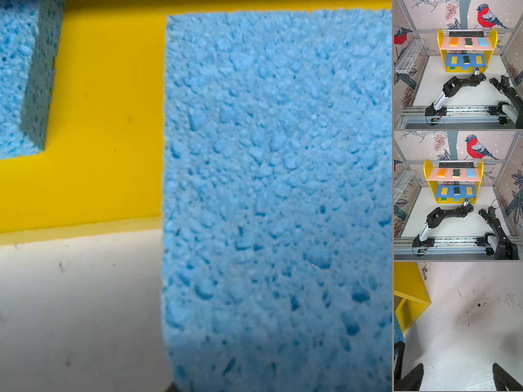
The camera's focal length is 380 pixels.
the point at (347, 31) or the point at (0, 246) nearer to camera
point at (347, 31)
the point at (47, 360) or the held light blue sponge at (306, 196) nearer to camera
held light blue sponge at (306, 196)
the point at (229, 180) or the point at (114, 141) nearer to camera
point at (229, 180)
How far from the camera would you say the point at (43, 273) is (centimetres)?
17.7
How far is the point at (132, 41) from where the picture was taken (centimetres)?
19.9
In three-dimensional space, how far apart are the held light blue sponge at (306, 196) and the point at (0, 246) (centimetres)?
13.8
